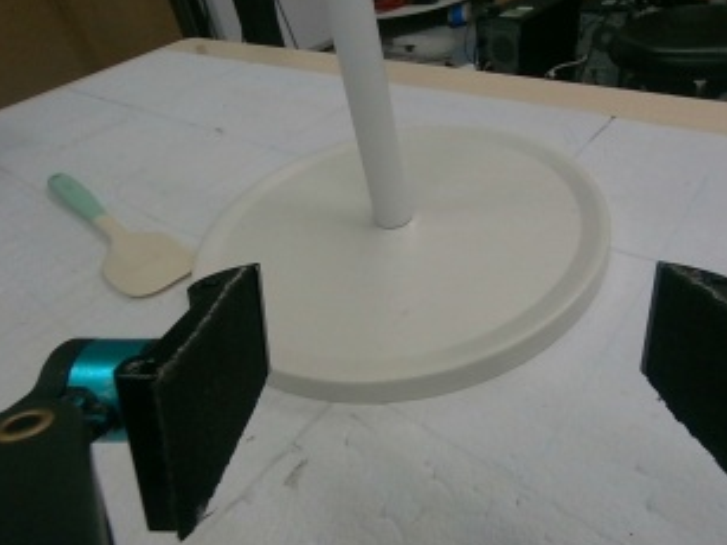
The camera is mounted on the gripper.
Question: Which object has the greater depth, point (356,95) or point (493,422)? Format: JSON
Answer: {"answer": "point (356,95)"}

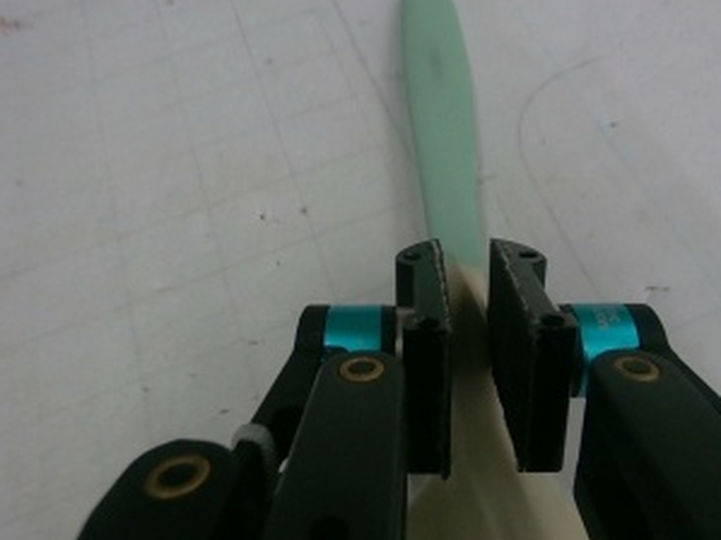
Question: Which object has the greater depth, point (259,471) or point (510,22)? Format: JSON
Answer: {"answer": "point (510,22)"}

